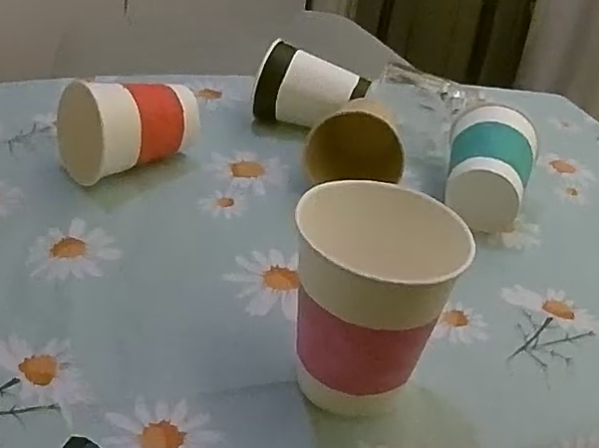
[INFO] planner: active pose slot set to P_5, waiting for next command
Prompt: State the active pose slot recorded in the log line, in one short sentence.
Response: The active pose slot is P_5.

Prompt: Tell me the distance between the camera and the red-banded cup at x=128, y=129.
Response: Roughly 38.8 cm

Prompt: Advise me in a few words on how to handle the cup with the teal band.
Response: Grip gently to avoid crushing it.

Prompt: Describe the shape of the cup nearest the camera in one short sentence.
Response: It is a tapered cylinder with a round open top that is wider than its base.

Prompt: The pink-banded paper cup at x=372, y=299: how wide?
Response: Roughly 6.1 cm

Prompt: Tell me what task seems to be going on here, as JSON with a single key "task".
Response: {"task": "picking up or sorting paper cups on a table"}

